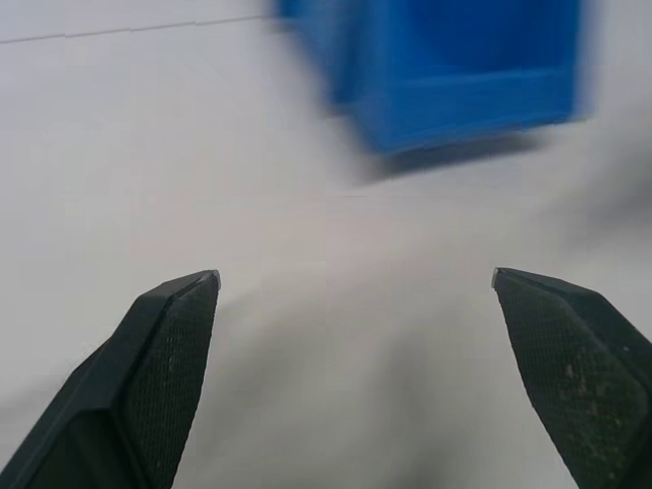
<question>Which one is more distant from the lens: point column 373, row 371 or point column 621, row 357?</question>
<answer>Point column 373, row 371</answer>
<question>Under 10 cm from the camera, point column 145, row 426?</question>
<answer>Yes</answer>
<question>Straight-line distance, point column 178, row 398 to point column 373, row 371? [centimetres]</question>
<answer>5.2 cm</answer>
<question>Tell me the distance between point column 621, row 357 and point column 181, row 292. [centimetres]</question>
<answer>7.8 cm</answer>
